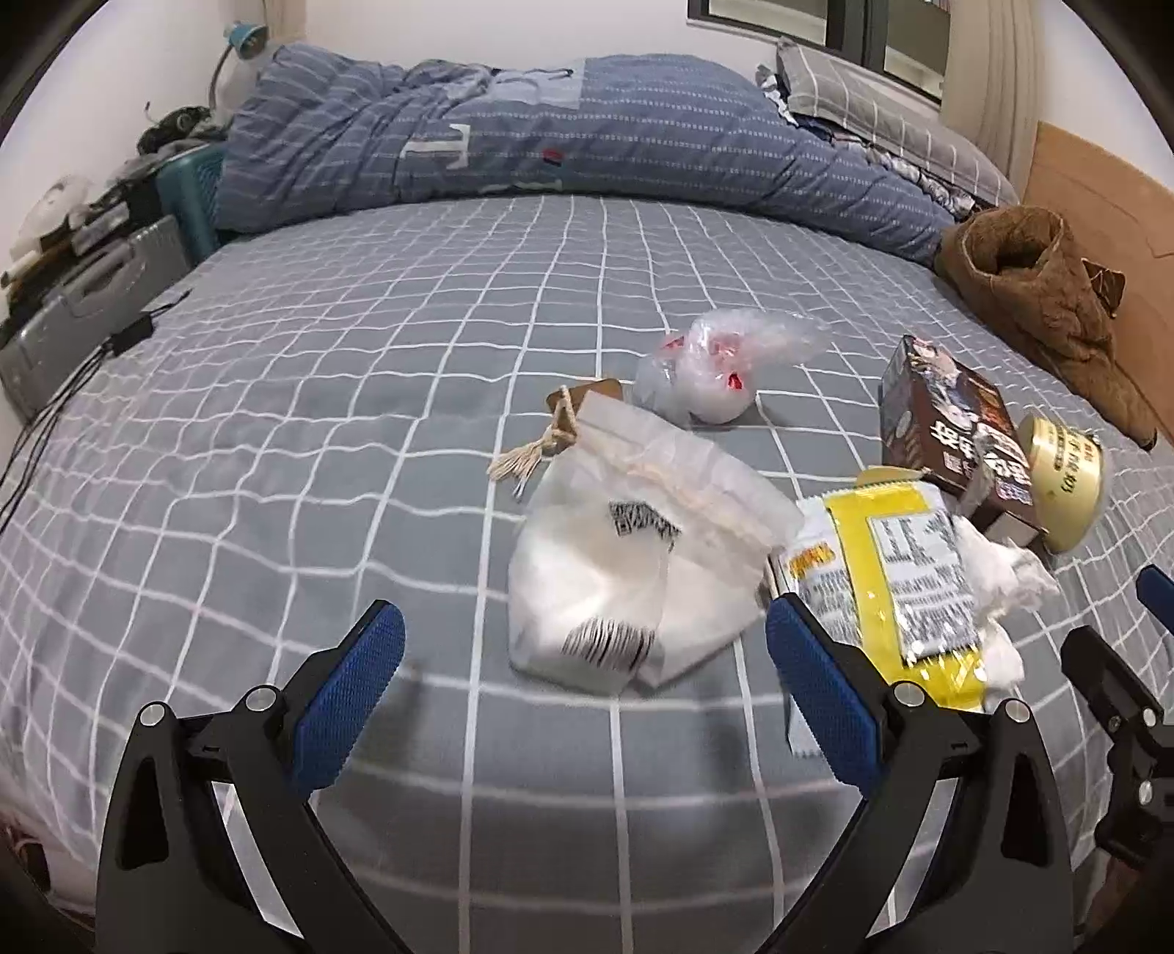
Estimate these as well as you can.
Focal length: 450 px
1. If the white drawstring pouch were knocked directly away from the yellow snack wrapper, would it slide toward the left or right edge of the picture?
left
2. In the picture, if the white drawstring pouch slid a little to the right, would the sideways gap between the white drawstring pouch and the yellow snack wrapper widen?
no
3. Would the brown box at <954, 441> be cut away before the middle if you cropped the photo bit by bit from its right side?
yes
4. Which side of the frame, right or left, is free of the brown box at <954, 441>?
left
